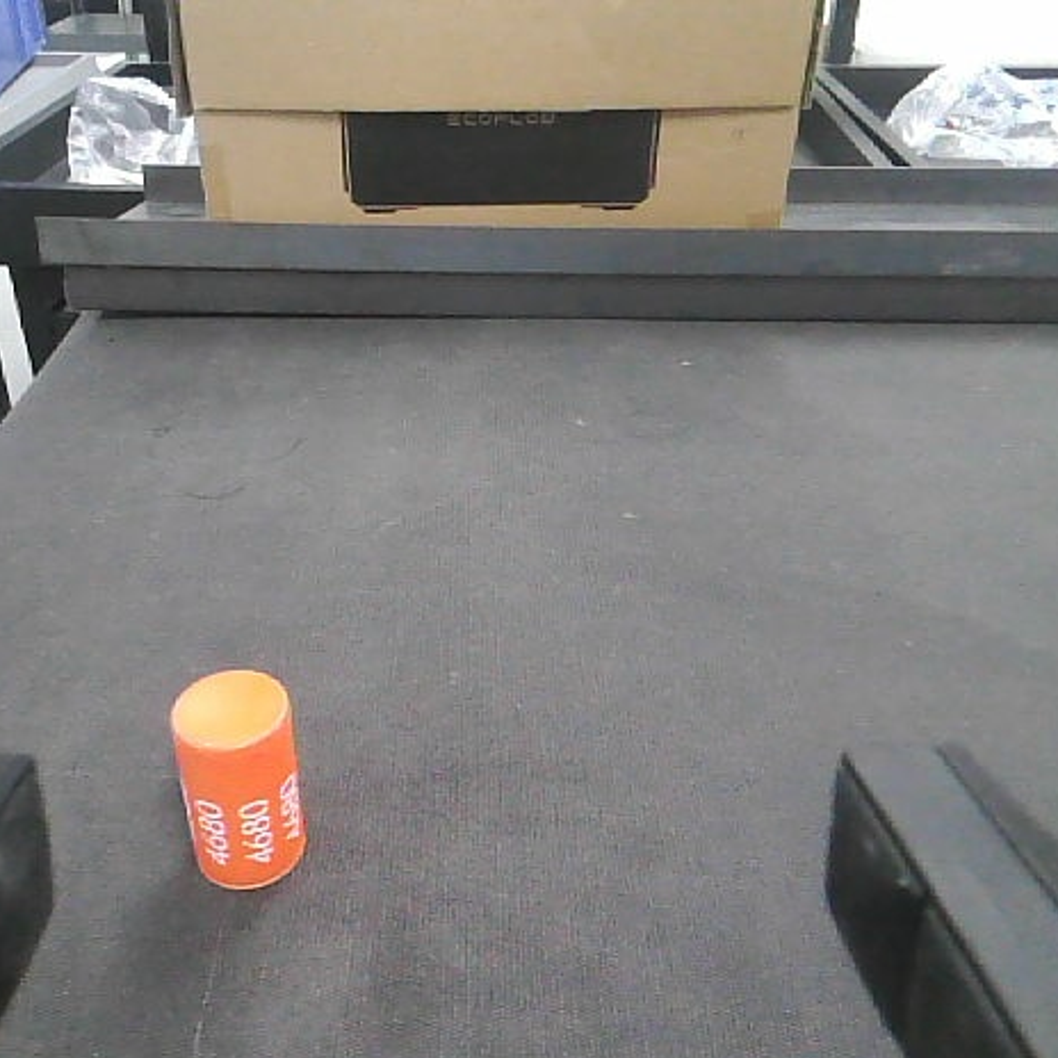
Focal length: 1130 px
To make the centring error on the plastic bag at (967,112) worse, should the camera be rotated right or left? left
Scanning the photo from its left edge to its right, does the centre come before or after the orange cylinder at (233,717)? after
